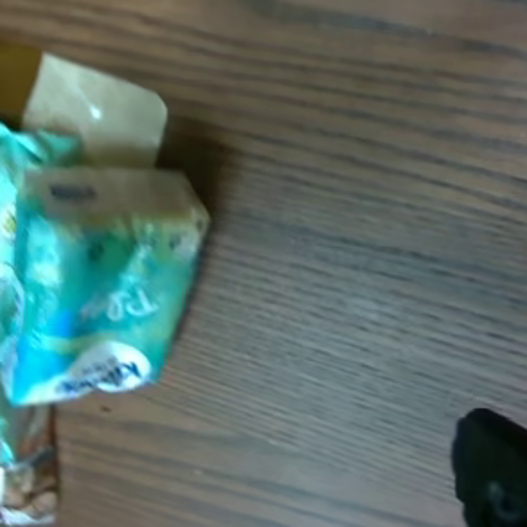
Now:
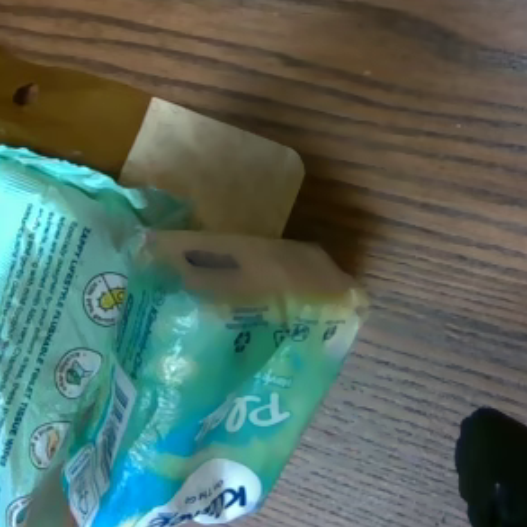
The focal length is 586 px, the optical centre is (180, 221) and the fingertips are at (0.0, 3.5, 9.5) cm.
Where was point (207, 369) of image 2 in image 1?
[70, 273]
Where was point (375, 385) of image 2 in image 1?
[237, 282]
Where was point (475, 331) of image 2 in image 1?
[306, 237]
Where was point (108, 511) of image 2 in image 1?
[21, 380]
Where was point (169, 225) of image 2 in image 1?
[58, 162]
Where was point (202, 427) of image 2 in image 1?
[80, 316]
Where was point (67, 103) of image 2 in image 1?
out of view
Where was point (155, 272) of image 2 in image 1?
[26, 203]
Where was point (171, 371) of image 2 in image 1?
[44, 276]
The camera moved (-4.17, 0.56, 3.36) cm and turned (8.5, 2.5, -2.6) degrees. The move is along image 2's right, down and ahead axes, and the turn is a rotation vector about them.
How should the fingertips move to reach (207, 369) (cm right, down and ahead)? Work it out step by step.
In image 1: (70, 273)
Lens distortion: small
Without the rotation = (70, 273) rotated by (-8.5, -2.5, 2.6) degrees = (36, 357)
Disparity in x = 36 - 207 = -171 px
Pixels from centre = 36 - 180 = -144 px
Depth = (focal length * move right - pixels from centre * move ahead) / disparity = (586 * (-4.17) - (-144) * 3.36) / (-171) = (-2443.62 - (-483.84)) / (-171) = -1959.78 / (-171) = 11.5 cm
Right of the camera = (x - centre x) * depth / focal length = (207 - 180) * 11.5 / 586 = 0.5 cm
Down from the camera = (y - centre y) * depth / focal length = (369 - 221) * 11.5 / 586 = 2.9 cm
From the fingertips = (right, down, depth) - fingertips = (0.5, 2.9, 11.5) - (0.0, 3.5, 9.5) = (0.5, -0.6, 2.0) cm
Between the fingers? no
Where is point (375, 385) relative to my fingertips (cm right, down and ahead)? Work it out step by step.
In image 1: (237, 282)
Lens distortion: small
Without the rotation = (237, 282) rotated by (-8.5, -2.5, 2.6) degrees = (208, 374)
Disparity in x = 208 - 375 = -167 px
Pixels from centre = 208 - 180 = 28 px
Depth = (focal length * move right - pixels from centre * move ahead) / disparity = (586 * (-4.17) - 28 * 3.36) / (-167) = (-2443.62 - 94.08) / (-167) = -2537.7 / (-167) = 15.2 cm
Right of the camera = (x - centre x) * depth / focal length = (375 - 180) * 15.2 / 586 = 5.1 cm
Down from the camera = (y - centre y) * depth / focal length = (385 - 221) * 15.2 / 586 = 4.3 cm
From the fingertips = (right, down, depth) - fingertips = (5.1, 4.3, 15.2) - (0.0, 3.5, 9.5) = (5.1, 0.8, 5.7) cm
Between the fingers? no
